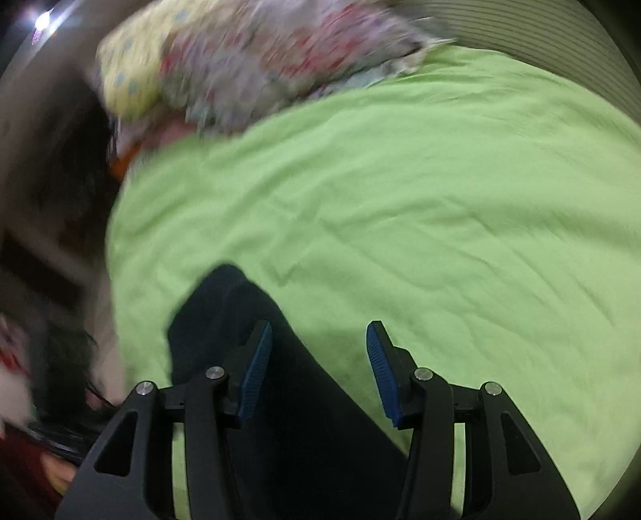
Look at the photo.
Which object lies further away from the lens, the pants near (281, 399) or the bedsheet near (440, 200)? The bedsheet.
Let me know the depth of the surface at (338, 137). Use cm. 22.8 centimeters.
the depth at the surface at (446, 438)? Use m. 0.048 meters.
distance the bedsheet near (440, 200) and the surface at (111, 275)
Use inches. 18.9 inches.
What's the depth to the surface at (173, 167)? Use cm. 32.0 centimeters.
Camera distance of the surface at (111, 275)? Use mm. 310 millimeters.
